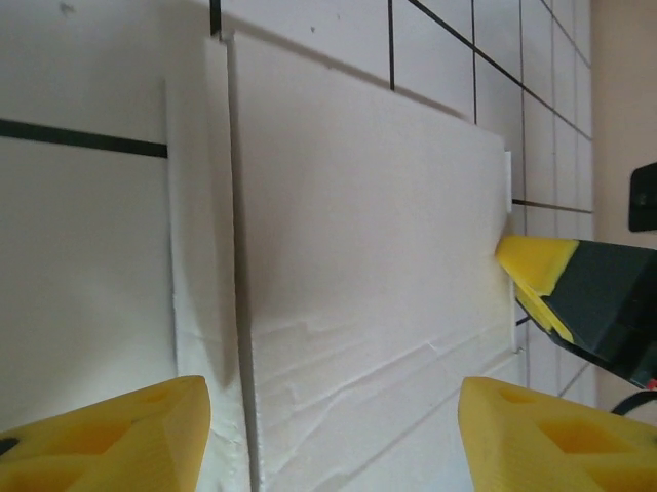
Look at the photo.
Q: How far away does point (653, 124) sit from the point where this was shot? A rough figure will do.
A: approximately 22 in
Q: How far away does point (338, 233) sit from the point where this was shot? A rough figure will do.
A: approximately 6 in
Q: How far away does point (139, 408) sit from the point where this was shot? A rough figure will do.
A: approximately 3 in
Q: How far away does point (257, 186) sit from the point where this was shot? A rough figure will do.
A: approximately 5 in
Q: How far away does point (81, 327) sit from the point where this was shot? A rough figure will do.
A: approximately 4 in
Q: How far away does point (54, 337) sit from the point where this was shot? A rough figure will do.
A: approximately 4 in
